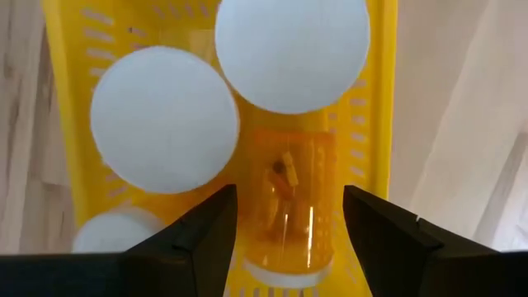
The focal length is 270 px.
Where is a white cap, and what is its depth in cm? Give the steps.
Position in the image: (166, 112)
Edge pixels: (130, 53), (197, 186)
Apparent span = sqrt((197 - 130)^2 + (186 - 53)^2) = 149 px
Actual span: about 4.3 cm
Distance from the camera = focal length * actual span / apparent span = 270 * 4.3 / 149 = 7.8 cm
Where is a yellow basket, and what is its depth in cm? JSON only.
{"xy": [85, 28], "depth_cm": 9.8}
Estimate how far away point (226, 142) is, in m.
0.080
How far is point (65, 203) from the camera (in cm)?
15.7
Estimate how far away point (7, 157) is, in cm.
15.3
